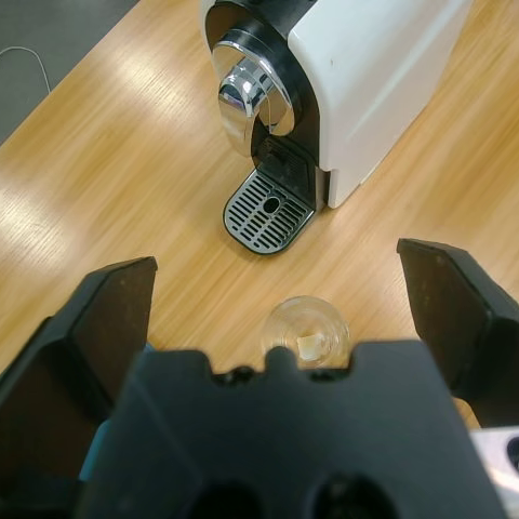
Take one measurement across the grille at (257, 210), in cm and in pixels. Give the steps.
Real size ≈ 8.1 cm
Edge pixels: (235, 194), (293, 238)
Size in the image = √((293 − 235)² + (238 − 194)²) = 73 px
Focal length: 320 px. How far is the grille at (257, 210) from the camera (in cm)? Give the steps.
Distance from the camera = focal length × real size ÷ size in the image = 320 × 8.1 ÷ 73 = 35.5 cm
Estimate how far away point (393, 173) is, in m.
0.362
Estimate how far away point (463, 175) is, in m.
0.352
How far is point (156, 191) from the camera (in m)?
0.392
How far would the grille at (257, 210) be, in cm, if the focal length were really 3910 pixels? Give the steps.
Distance from the camera = focal length × real size ÷ size in the image = 3910 × 8.1 ÷ 73 = 433.8 cm
